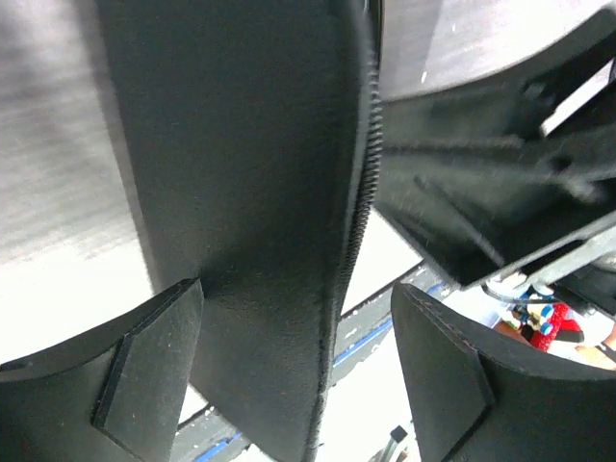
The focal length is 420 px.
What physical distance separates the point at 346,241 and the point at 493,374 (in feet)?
0.146

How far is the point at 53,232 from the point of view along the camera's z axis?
0.475 feet

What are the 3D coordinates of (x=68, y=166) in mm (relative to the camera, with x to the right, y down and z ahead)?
(-79, -21, 136)

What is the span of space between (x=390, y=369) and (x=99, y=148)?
468 millimetres

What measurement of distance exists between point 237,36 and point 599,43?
0.156m

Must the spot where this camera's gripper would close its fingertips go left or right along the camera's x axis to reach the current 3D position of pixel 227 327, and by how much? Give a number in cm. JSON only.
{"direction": "left", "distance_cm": 2.4}

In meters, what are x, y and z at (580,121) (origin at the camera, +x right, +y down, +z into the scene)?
(0.115, -0.046, 0.176)

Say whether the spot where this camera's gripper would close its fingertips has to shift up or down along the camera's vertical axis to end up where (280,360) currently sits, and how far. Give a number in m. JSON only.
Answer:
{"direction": "down", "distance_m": 0.024}

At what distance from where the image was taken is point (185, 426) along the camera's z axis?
0.932 feet

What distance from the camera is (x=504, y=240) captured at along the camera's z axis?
173 mm

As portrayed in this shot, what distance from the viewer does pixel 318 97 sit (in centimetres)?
8.9

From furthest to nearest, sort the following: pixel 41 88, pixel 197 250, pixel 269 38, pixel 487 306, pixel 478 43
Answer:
pixel 487 306
pixel 478 43
pixel 197 250
pixel 41 88
pixel 269 38

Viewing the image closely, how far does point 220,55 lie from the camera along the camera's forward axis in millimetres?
99

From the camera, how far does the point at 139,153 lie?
141 mm

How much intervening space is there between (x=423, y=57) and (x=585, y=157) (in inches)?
4.53

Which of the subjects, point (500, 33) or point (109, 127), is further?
point (500, 33)

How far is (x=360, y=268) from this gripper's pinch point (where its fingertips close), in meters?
0.178

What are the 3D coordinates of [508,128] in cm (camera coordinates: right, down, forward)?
(9.5, -4.8, 19.6)

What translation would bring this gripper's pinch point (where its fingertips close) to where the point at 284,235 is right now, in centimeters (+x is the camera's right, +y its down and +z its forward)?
(-0.1, -1.7, -3.7)

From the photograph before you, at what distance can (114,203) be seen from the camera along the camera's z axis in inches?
6.06

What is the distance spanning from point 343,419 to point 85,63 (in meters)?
0.490

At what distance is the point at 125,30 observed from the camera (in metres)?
0.115

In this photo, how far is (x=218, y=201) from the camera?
0.408 ft

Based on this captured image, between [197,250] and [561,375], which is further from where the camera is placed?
[197,250]

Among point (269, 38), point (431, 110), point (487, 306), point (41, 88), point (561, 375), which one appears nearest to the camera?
point (561, 375)

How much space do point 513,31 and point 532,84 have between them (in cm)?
11.8

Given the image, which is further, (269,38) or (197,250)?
(197,250)
